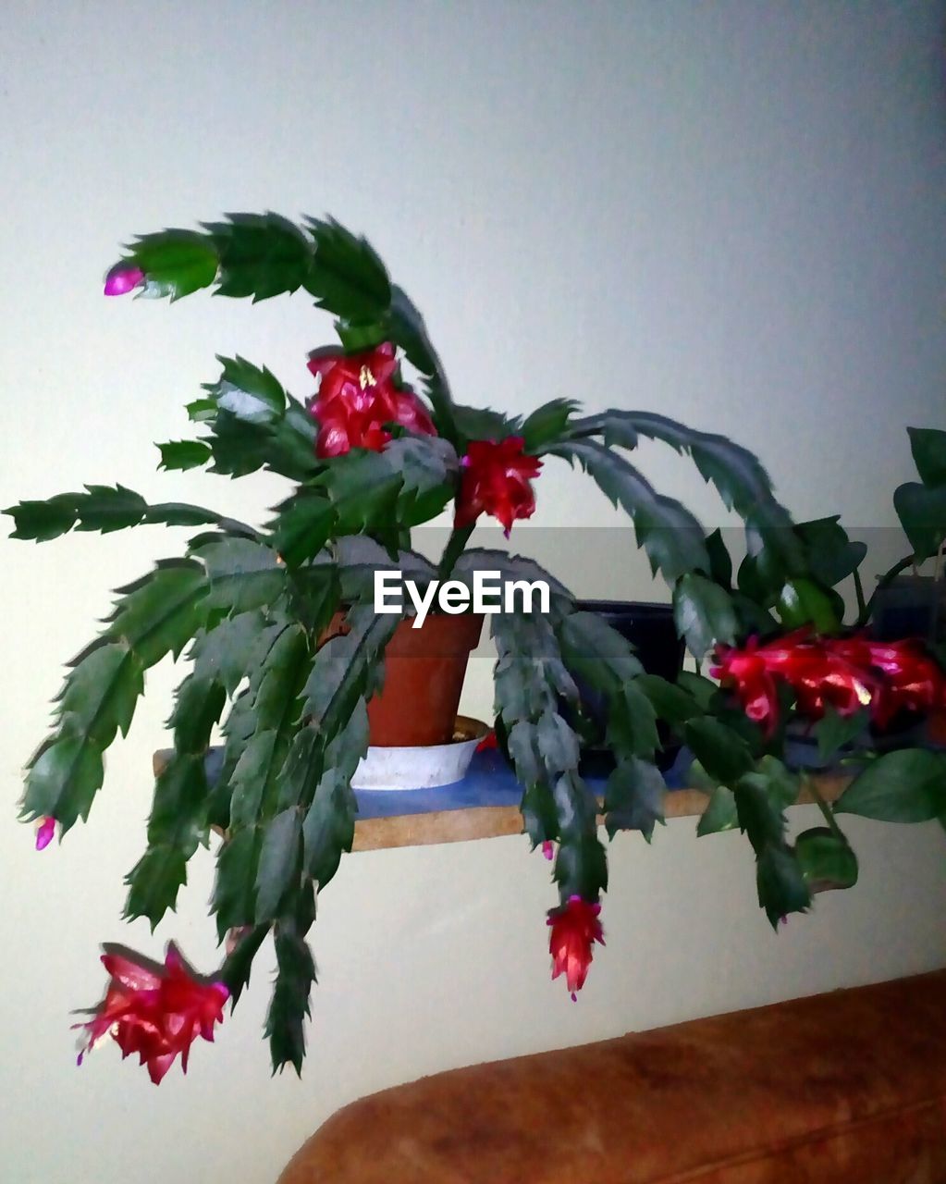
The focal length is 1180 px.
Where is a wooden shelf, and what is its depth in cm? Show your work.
Position in the image: (476, 807)
Opposite edges: (154, 769), (836, 797)
Span in the image = sqrt((836 - 154)^2 + (797 - 769)^2) = 683 px
Actual span: about 47.6 cm
Depth = focal length * actual span / span in the image = 1180 * 47.6 / 683 = 82.2 cm
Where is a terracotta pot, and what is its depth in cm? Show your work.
Position in the image: (421, 680)
Opposite edges: (389, 747), (448, 616)
Span in the image = sqrt((448 - 389)^2 + (747 - 616)^2) = 144 px
Actual span: about 10.0 cm
Depth = focal length * actual span / span in the image = 1180 * 10.0 / 144 = 81.9 cm
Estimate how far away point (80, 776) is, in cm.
70.8
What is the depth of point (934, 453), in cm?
92.2
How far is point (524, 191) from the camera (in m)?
1.005
